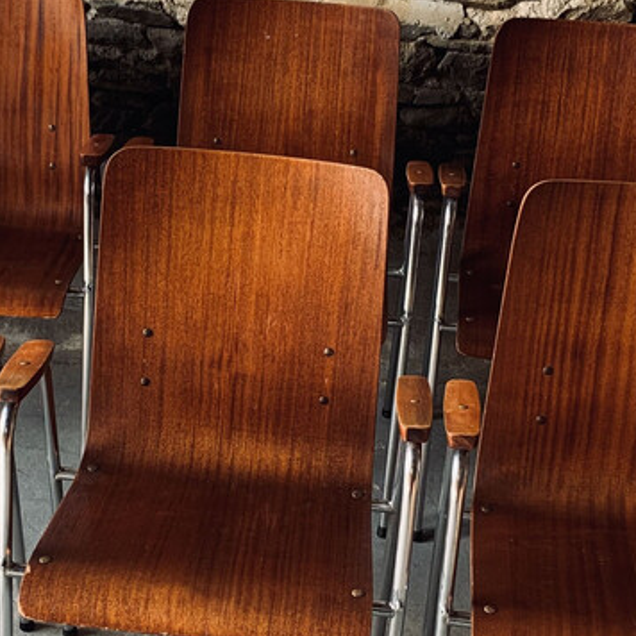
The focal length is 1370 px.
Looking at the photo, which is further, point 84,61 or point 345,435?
point 84,61

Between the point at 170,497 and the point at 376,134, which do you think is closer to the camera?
the point at 170,497

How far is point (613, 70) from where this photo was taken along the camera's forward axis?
9.58 ft

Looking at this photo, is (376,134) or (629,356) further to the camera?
(376,134)

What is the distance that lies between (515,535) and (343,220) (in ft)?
1.77

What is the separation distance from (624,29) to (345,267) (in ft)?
3.66

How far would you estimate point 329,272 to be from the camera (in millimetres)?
2105

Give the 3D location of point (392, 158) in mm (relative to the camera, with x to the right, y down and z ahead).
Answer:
(155, -336, 2936)

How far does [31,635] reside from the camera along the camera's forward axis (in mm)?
2424

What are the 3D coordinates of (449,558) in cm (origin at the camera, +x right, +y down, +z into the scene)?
(18, 32, 184)

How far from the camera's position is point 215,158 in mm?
2092

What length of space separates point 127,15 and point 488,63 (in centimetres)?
86

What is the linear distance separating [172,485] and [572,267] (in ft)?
2.28

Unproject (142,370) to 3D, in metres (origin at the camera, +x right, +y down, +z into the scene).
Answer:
(-0.28, 0.08, 2.15)

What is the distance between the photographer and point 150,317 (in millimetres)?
2139

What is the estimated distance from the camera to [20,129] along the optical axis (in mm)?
2967

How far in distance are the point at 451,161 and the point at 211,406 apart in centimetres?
148

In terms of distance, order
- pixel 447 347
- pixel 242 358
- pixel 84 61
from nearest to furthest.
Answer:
1. pixel 242 358
2. pixel 84 61
3. pixel 447 347

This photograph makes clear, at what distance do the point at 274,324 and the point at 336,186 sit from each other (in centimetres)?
23

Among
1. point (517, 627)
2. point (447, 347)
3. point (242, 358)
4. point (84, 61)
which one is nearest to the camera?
point (517, 627)

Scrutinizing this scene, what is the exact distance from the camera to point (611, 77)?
2.92m

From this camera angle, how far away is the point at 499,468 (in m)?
2.16

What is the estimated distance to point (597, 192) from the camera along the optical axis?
6.76 feet
